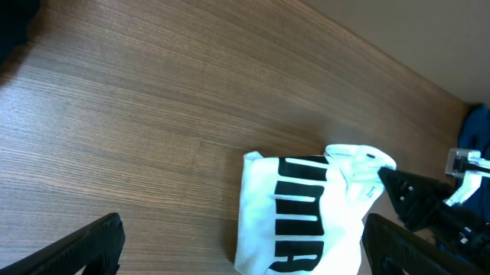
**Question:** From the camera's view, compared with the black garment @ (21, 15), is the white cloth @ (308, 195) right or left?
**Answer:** Right.

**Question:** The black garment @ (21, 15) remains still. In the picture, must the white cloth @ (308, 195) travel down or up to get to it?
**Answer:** Up.

